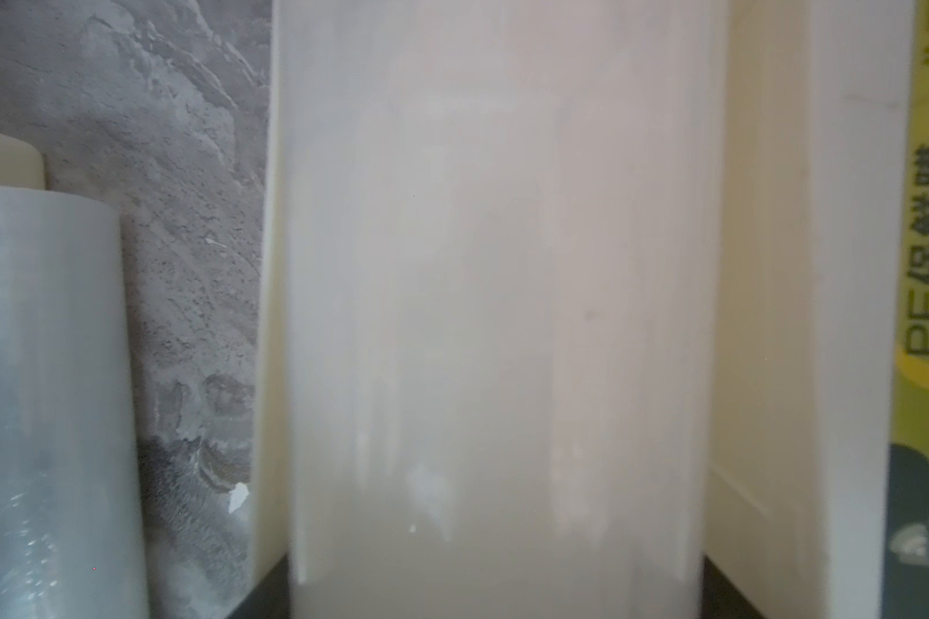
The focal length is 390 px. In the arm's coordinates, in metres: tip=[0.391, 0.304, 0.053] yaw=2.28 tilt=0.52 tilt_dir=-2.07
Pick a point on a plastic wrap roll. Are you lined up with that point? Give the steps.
Plastic wrap roll: at (54, 549)
Where the gripper would land: (519, 459)
Offset right in the image ≈ -0.139 m
Offset up in the image ≈ -0.023 m
Image right, in the arm's axes = (cos(yaw), sin(yaw)) = (cos(2.28), sin(2.28)) = (-0.651, 0.759)
Image up, in the arm's axes = (-sin(yaw), cos(yaw)) = (-0.759, -0.651)
Move = offset right × image right + offset up × image up = -0.139 × (-0.651, 0.759) + (-0.023) × (-0.759, -0.651) = (0.108, -0.091) m
Goal = tip + move = (0.391, 0.304) + (0.108, -0.091) = (0.499, 0.213) m
Length of the move = √(0.108² + (-0.091)²) = 0.141 m
Lined up (within 0.02 m)? 0.141 ≥ 0.02, so no
